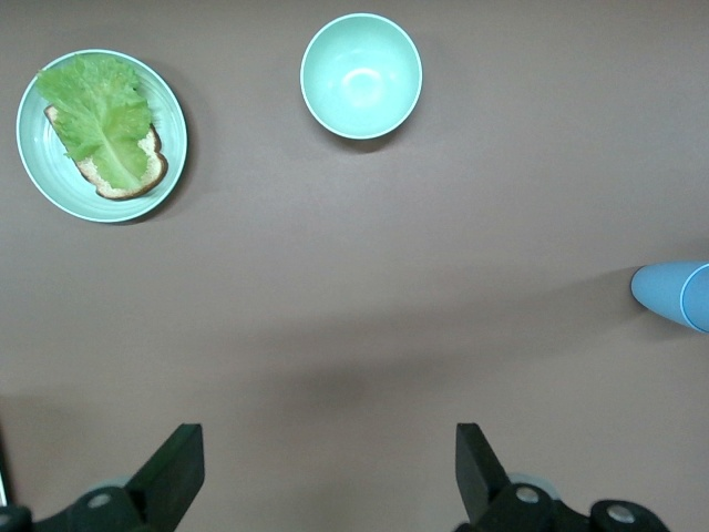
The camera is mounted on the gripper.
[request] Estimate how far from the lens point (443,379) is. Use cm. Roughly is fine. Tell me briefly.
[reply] Looking through the camera, point (443,379) is about 56 cm away.
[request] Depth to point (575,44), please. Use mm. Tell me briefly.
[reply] The camera is separated from point (575,44) by 516 mm.
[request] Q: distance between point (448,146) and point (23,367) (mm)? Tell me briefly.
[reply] Measured in 3D, the distance from point (448,146) to point (23,367) is 614 mm.
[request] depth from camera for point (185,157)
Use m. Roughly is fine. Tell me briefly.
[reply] The camera is separated from point (185,157) by 0.52 m.
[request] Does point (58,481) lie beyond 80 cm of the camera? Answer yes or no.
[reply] no
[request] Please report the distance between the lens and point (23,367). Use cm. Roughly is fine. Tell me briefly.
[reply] Looking through the camera, point (23,367) is about 55 cm away.
